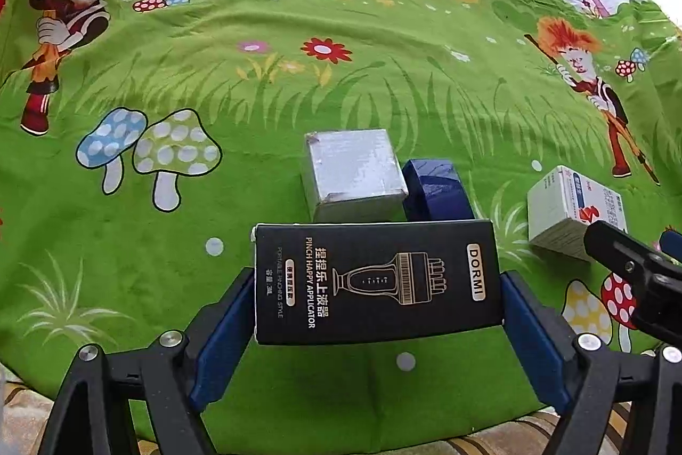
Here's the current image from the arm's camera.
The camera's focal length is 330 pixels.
A gripper closing on the black box marked DORMI at (389, 280) needs an opening of about 0.037 m.
The black box marked DORMI at (389, 280) sits 0.099 m from the camera.
The direct distance between the white medicine box at (566, 201) and the dark blue box at (436, 191) works out to 0.081 m.
